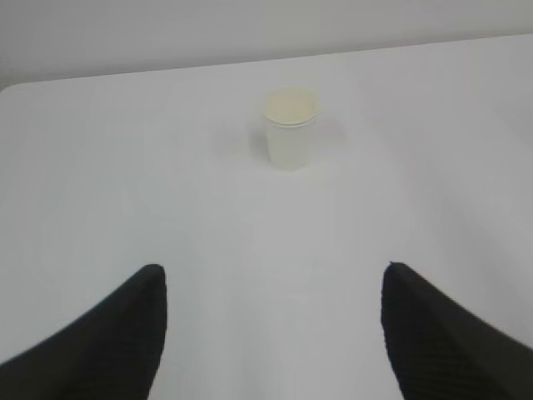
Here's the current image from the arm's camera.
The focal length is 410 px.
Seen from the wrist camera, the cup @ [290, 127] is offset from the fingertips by 22 millimetres right.
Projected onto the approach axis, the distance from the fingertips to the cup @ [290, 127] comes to 364 millimetres.
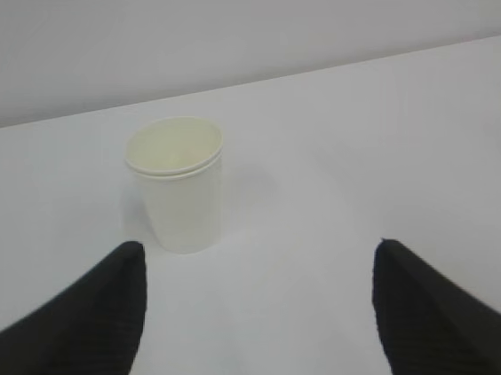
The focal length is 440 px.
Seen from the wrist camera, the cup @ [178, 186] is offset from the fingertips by 52 millimetres left.
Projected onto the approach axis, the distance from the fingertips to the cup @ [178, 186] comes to 164 millimetres.
